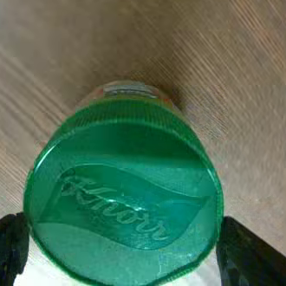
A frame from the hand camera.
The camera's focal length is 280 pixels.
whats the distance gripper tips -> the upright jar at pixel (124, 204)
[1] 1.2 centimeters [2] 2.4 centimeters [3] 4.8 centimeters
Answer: 1
